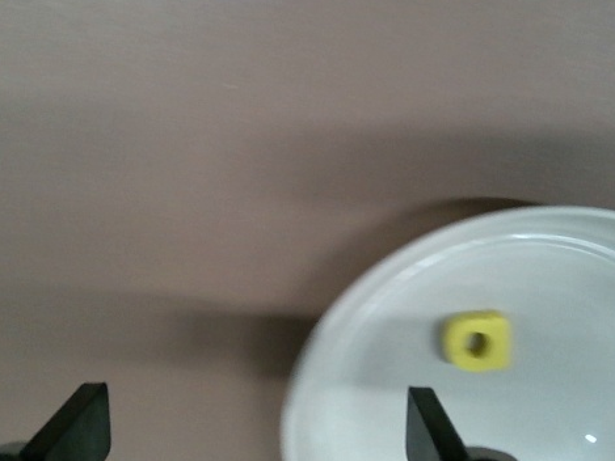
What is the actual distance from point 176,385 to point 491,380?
141 millimetres

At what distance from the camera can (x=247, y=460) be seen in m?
0.24

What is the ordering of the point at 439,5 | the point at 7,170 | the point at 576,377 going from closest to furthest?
the point at 439,5, the point at 7,170, the point at 576,377

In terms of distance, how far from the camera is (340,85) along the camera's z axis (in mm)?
192

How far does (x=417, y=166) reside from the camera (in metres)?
0.20

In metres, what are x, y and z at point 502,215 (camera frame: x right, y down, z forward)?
(0.068, -0.005, 0.179)

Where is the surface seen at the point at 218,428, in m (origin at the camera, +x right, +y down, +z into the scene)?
(-0.042, 0.093, 0.240)

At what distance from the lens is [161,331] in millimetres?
225

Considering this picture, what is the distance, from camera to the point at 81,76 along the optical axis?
19.3 cm

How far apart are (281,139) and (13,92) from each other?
0.353 ft

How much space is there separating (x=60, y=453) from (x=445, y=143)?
16.2 cm

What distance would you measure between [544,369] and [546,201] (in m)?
0.07

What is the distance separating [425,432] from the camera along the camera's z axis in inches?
5.01

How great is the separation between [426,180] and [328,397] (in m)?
0.10

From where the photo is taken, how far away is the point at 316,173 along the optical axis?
202mm

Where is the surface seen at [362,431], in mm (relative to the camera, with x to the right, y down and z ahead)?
(25, 90, 231)

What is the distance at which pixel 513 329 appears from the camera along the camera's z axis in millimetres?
217

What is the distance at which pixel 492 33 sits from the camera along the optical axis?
0.611 ft

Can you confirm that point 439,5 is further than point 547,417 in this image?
No

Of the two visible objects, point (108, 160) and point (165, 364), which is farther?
point (165, 364)

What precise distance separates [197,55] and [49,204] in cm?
8.8

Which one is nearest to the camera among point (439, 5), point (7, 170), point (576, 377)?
point (439, 5)
